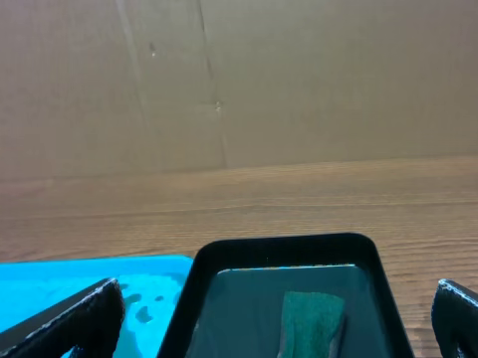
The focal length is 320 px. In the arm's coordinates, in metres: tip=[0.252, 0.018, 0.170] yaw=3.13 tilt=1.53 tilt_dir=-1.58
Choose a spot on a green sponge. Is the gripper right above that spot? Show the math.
Green sponge: at (313, 316)
Where the gripper would land: below the image
Error right in the image ~ 0.015 m
Error up in the image ~ 0.131 m
Image right, in the arm's axes = (cos(yaw), sin(yaw)) = (cos(3.13), sin(3.13)) = (-1.000, 0.012)
Image up, in the arm's axes = (-sin(yaw), cos(yaw)) = (-0.012, -1.000)
Move = error right * image right + error up * image up = 0.015 * (-1.000, 0.012) + 0.131 * (-0.012, -1.000) = (-0.017, -0.131) m
New position = tip + move = (0.252, 0.018) + (-0.017, -0.131) = (0.235, -0.113) m
Distance to move = sqrt((-0.017)**2 + (-0.131)**2) = 0.132 m
Lined up (within 0.02 m)? 0.132 >= 0.02, so no
